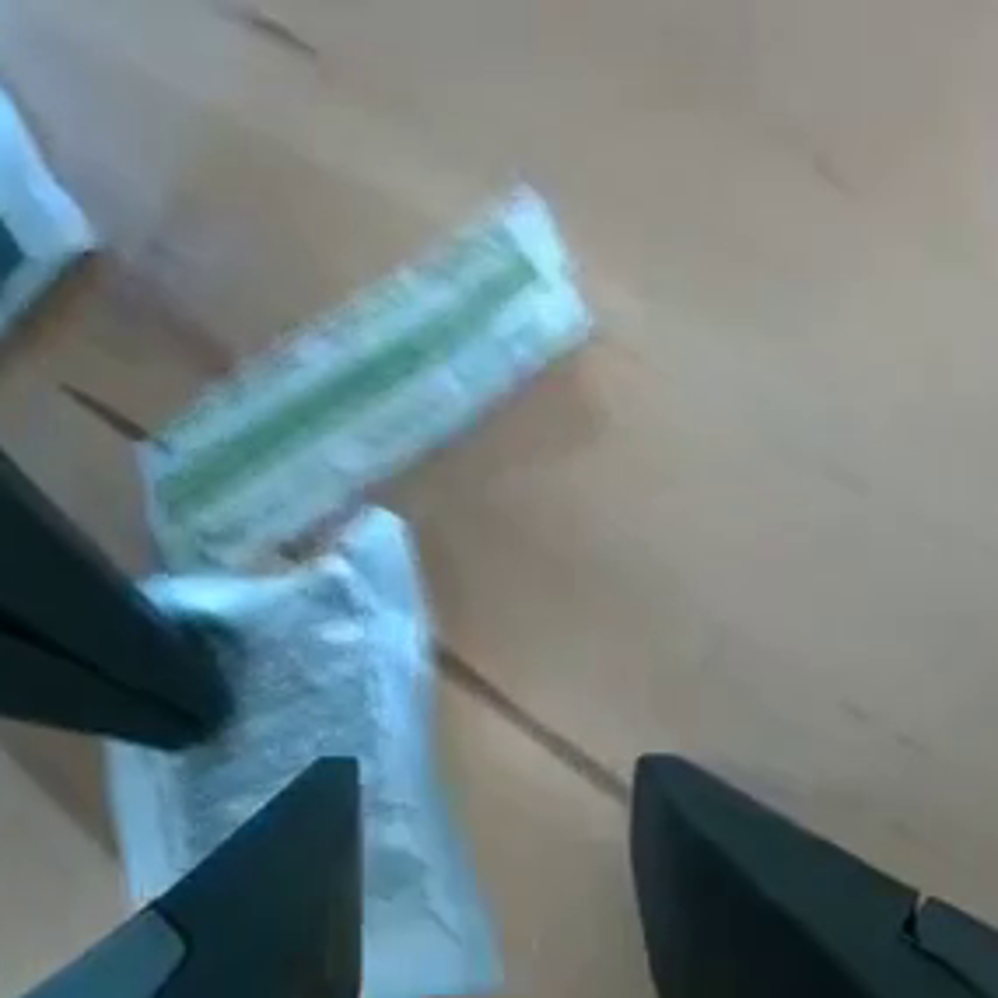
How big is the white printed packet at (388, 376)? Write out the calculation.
Physical size ≈ 6.1 cm
Endpoints: (153, 527), (569, 260)
Apparent size = √((569 − 153)² + (527 − 260)²) = 494 px
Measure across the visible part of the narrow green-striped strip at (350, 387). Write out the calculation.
Physical size ≈ 5.3 cm
Endpoints: (170, 506), (533, 267)
Apparent size = √((533 − 170)² + (506 − 267)²) = 435 px
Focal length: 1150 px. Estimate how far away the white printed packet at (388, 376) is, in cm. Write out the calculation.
Distance from the camera = focal length × physical size / apparent size = 1150 × 6.1 / 494 = 14.2 cm
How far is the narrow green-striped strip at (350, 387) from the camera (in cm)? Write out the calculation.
Distance from the camera = focal length × physical size / apparent size = 1150 × 5.3 / 435 = 14.0 cm
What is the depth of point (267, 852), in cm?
8.3
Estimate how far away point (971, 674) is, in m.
0.103
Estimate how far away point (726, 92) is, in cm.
12.3
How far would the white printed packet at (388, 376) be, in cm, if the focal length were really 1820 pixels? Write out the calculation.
Distance from the camera = focal length × physical size / apparent size = 1820 × 6.1 / 494 = 22.5 cm
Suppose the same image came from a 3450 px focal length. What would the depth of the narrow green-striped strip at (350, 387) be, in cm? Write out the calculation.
Distance from the camera = focal length × physical size / apparent size = 3450 × 5.3 / 435 = 42.0 cm
